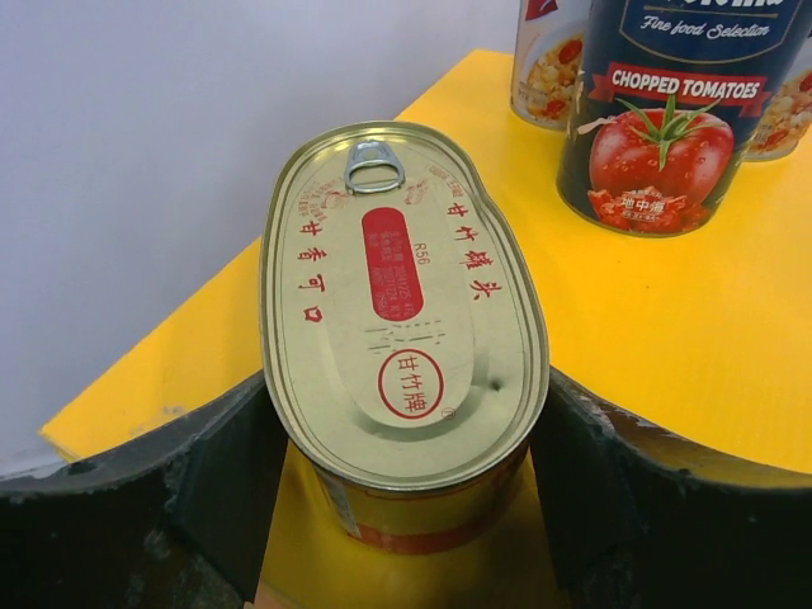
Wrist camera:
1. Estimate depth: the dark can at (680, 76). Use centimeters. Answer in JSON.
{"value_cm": 16}
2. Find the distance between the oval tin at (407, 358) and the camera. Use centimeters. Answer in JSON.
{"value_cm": 12}
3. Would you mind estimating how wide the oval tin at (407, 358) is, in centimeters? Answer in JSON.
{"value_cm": 7}
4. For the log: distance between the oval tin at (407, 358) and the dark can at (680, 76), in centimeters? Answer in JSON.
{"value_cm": 13}
